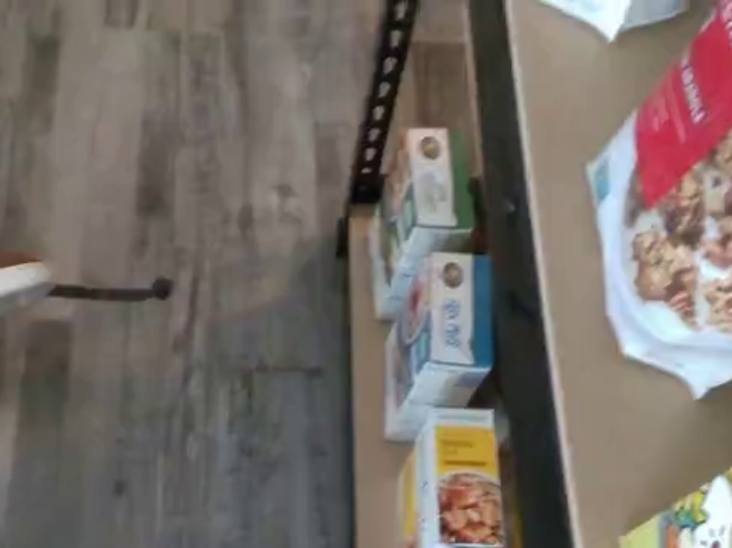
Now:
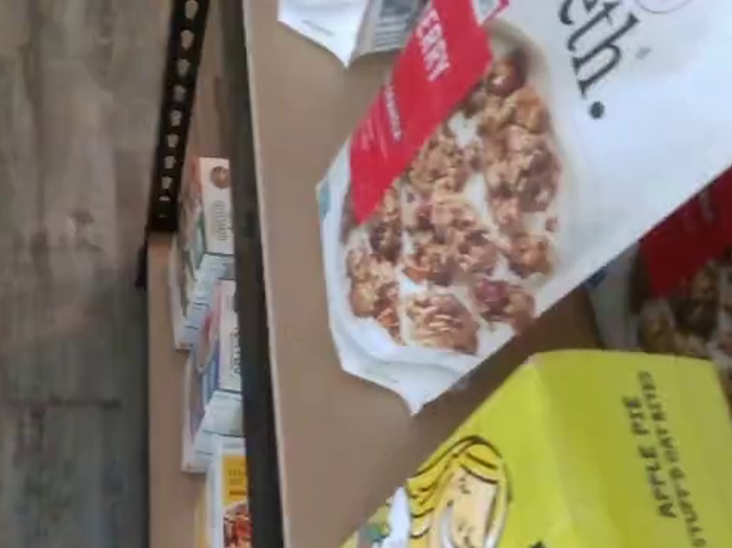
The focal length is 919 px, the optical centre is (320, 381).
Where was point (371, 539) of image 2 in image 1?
[680, 524]
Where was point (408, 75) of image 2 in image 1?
[710, 57]
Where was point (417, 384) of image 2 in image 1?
[706, 369]
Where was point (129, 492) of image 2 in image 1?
[333, 456]
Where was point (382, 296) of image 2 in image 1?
[675, 280]
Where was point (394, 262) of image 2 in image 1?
[693, 247]
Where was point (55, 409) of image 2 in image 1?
[263, 376]
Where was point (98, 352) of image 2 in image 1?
[302, 322]
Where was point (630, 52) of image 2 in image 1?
out of view
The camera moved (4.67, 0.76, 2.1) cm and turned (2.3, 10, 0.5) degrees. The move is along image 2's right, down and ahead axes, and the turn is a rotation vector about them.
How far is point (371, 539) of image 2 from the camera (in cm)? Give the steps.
In image 1: (680, 524)
Lens distortion: small
With the camera's turn undone = (680, 524) rotated by (-2.3, -10, -0.5) degrees = (508, 552)
Shift in x = 508 − 371 = 137 px
Pixels from centre = 508 − 320 = 188 px
Depth = (focal length × move right − pixels from centre × move ahead) / shift = (919 × 4.67 − 188 × 2.1) / 137 = (4291.73 − 394.8) / 137 = 3896.93 / 137 = 28.4 cm
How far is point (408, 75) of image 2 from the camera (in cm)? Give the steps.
In image 1: (710, 57)
Lens distortion: small
With the camera's turn undone = (710, 57) rotated by (-2.3, -10, -0.5) degrees = (526, 112)
Shift in x = 526 − 408 = 118 px
Pixels from centre = 526 − 320 = 206 px
Depth = (focal length × move right − pixels from centre × move ahead) / shift = (919 × 4.67 − 206 × 2.1) / 118 = (4291.73 − 432.6) / 118 = 3859.13 / 118 = 32.7 cm
